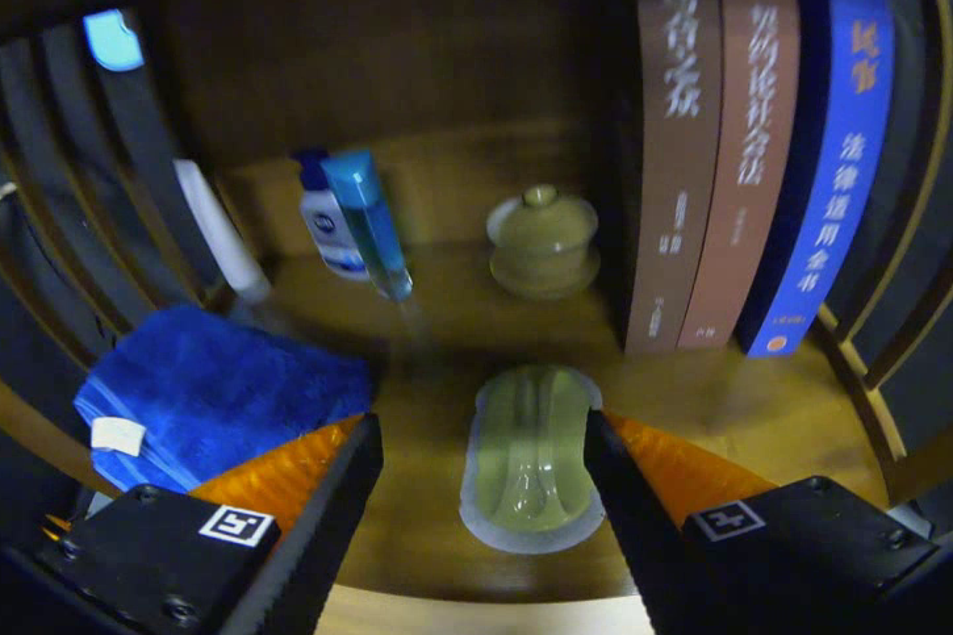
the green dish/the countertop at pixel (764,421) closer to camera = green dish
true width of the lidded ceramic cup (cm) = 7.2
